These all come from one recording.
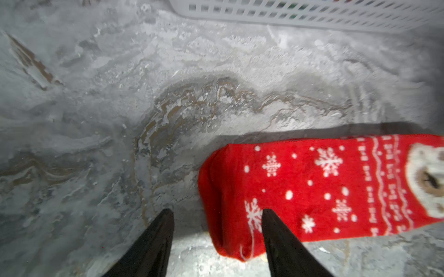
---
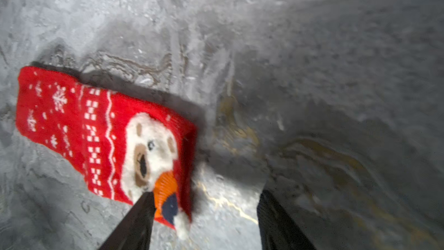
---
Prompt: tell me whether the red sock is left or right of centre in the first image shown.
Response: right

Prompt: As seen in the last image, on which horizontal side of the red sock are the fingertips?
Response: right

